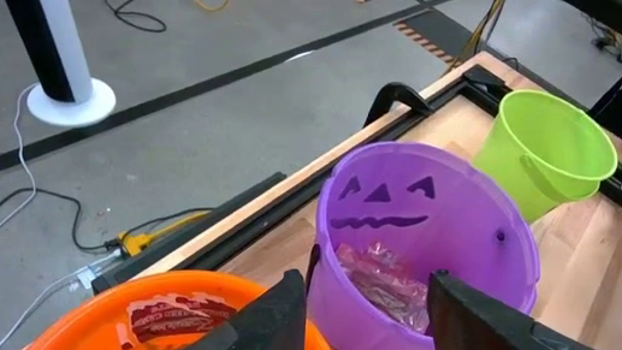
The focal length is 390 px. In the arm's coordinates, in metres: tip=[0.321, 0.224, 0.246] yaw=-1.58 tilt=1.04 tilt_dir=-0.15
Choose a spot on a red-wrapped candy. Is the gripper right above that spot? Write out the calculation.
Red-wrapped candy: pixel (173, 318)
Spot straight below the gripper: below the picture
Gap right in the picture: about -0.077 m
Gap up in the picture: about 0.049 m
Picture right, in the arm's axes = (cos(yaw), sin(yaw)) = (cos(-1.58), sin(-1.58)) = (-0.009, -1.000)
Picture up, in the arm's axes = (-sin(yaw), cos(yaw)) = (1.000, -0.009)
Move = gap right * picture right + gap up * picture up = -0.077 * (-0.009, -1.000) + 0.049 * (1.000, -0.009) = (0.050, 0.077) m
Goal = tip + move = (0.321, 0.224) + (0.050, 0.077) = (0.371, 0.301) m
Distance to move = sqrt(0.050^2 + 0.077^2) = 0.092 m
Lined up (within 0.02 m)? 0.092 >= 0.02, so no
